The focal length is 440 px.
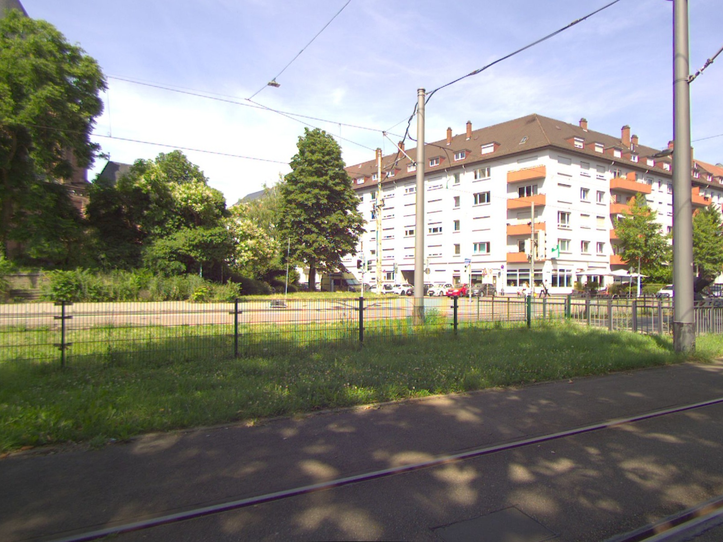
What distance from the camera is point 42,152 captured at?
87.8ft

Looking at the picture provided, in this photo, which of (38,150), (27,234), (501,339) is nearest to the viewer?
(501,339)

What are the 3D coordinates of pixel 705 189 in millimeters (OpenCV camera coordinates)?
(50872, -11610, 65749)

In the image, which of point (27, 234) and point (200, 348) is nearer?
point (200, 348)

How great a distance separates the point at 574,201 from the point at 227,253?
3760cm

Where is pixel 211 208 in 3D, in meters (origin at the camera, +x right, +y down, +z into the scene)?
(-10.78, -4.29, 31.93)

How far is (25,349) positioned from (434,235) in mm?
52200

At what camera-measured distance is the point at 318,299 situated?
103 ft

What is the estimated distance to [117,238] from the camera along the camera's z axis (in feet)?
114

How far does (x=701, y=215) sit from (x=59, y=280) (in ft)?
183

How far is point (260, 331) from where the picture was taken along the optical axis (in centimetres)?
1173

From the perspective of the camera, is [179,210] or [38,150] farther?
[179,210]

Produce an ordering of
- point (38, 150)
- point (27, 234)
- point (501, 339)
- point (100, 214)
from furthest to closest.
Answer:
point (100, 214) > point (27, 234) > point (38, 150) > point (501, 339)

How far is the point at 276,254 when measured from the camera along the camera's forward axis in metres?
42.8

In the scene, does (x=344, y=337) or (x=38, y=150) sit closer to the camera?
(x=344, y=337)

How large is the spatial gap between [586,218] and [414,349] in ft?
162

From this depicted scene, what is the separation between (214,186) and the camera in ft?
115

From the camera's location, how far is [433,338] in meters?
9.79

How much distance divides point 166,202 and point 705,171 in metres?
75.0

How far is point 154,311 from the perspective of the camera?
21.1 m

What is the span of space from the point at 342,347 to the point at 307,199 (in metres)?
34.4

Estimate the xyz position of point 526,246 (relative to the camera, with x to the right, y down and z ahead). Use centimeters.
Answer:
(644, -91, 1735)

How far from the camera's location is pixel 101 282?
27205mm
